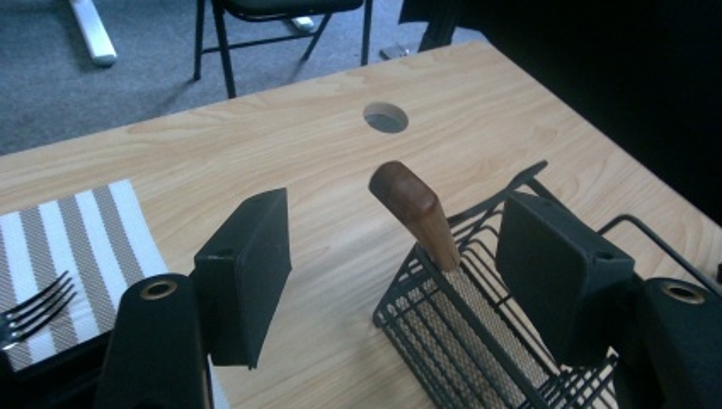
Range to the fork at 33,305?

229 millimeters

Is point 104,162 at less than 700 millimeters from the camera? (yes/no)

Yes

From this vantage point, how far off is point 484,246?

309 millimeters

